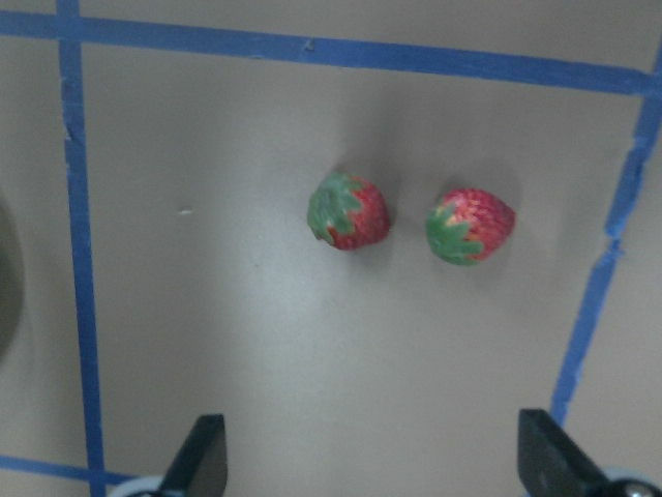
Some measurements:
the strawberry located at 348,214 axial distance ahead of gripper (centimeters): 2.9
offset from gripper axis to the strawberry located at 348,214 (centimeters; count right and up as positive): [-0.7, 6.9]
